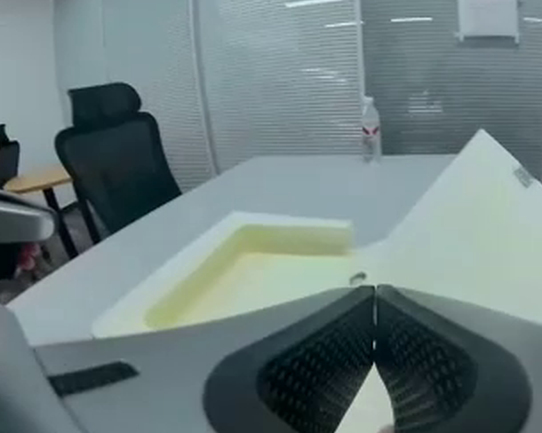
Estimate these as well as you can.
What's the camera-distance offset of pixel (x=281, y=91) beyond pixel (x=318, y=41)? Answer: 0.24 metres.
Could you estimate how far pixel (x=535, y=89) is from the camera? Answer: 0.79 metres.
Please report the distance between the lens and pixel (x=354, y=102). Answer: 1.30 metres.
What is the depth value of pixel (x=438, y=153)? Answer: 1.21 metres.
Any idea how far pixel (x=535, y=89) is from pixel (x=226, y=378)? Answer: 1.61 metres.
Is it more than 0.1 metres from the camera to pixel (x=226, y=378)? (yes/no) Answer: No.
Tell me the distance between the camera and pixel (x=153, y=325). Answer: 0.35 metres.
Could you tell me how far apart pixel (x=281, y=91) and pixel (x=354, y=102) really are? Answer: 0.44 metres.
